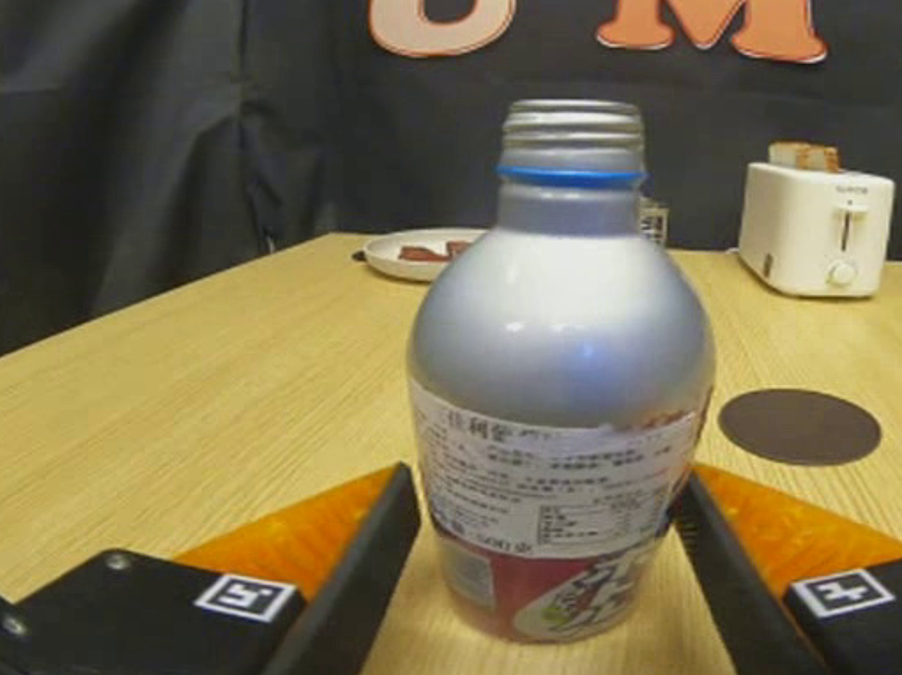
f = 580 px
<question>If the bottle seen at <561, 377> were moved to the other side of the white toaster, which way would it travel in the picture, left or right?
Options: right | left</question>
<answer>right</answer>
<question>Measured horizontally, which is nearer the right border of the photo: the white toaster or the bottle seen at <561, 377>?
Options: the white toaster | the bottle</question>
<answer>the white toaster</answer>
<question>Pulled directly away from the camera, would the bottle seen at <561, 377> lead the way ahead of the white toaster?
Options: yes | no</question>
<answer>no</answer>
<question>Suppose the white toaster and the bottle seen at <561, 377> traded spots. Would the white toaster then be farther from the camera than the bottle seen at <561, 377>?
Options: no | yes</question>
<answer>no</answer>
